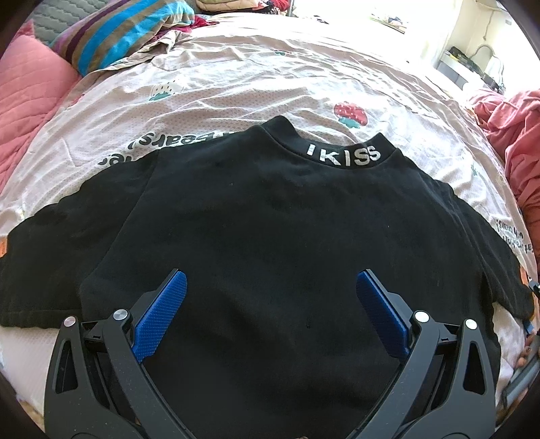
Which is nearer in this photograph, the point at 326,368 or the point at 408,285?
the point at 326,368

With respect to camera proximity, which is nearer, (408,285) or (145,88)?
(408,285)

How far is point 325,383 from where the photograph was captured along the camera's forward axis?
0.311 feet

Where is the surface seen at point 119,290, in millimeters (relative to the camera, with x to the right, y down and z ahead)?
(-101, 50, 107)

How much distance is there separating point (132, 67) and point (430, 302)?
65.5 cm

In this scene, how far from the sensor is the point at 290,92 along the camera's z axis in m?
0.265

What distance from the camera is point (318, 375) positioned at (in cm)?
9.9

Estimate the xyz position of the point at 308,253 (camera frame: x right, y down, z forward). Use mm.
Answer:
(29, 28, 150)

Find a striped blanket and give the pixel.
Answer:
(111, 37)

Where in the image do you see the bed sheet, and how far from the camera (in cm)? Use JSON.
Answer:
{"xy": [257, 84], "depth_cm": 26.5}

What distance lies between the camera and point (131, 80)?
26.5cm

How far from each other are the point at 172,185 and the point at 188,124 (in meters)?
0.096

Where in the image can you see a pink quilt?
[30, 101]

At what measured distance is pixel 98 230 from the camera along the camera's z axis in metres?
0.129

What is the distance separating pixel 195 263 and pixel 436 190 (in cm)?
27.7

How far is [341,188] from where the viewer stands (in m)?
0.181

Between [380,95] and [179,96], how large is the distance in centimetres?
36.2

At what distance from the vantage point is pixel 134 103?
0.235 m

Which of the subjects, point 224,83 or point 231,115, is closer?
point 231,115

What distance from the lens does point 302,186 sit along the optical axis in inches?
6.94
